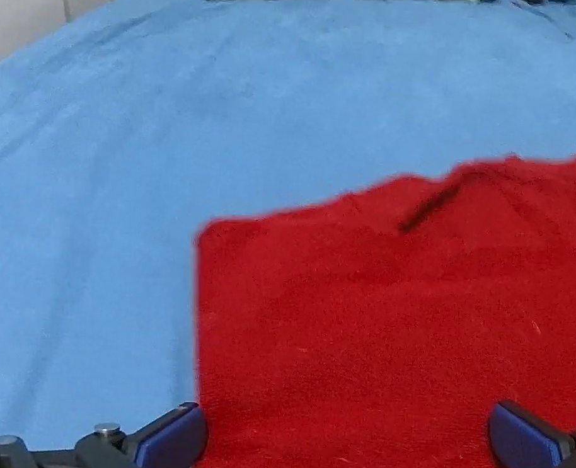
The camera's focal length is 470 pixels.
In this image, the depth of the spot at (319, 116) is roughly 361mm.
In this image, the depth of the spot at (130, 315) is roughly 195mm.
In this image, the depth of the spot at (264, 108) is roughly 381mm.
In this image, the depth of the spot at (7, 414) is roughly 154mm.
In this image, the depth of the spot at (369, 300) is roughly 190mm.
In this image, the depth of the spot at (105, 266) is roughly 224mm.
